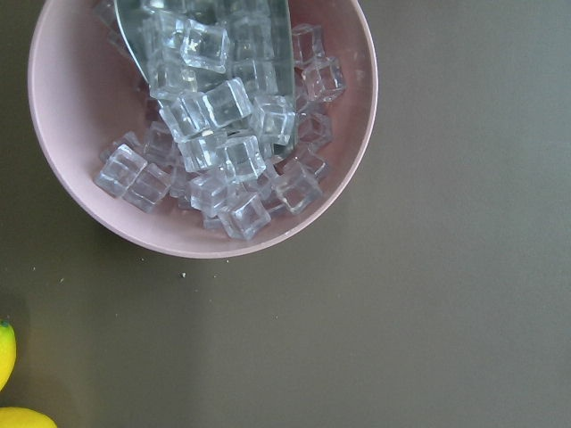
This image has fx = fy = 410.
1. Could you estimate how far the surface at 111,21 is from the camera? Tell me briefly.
Close to 26.8 centimeters.
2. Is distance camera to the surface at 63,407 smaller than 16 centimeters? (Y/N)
N.
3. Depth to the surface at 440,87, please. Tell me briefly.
Close to 33.6 centimeters.
